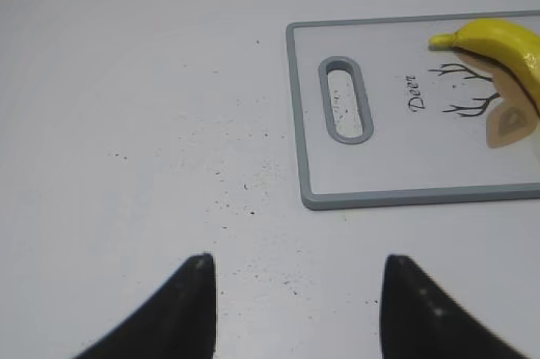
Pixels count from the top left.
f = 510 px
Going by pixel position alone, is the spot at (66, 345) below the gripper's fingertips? Yes.
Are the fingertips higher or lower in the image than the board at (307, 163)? The fingertips are lower in the image.
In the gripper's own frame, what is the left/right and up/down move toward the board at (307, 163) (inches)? Shift 0.4 inches right and 2.9 inches down.
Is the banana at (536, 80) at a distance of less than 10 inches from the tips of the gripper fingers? No
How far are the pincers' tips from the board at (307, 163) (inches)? Distance is 11.4 inches.
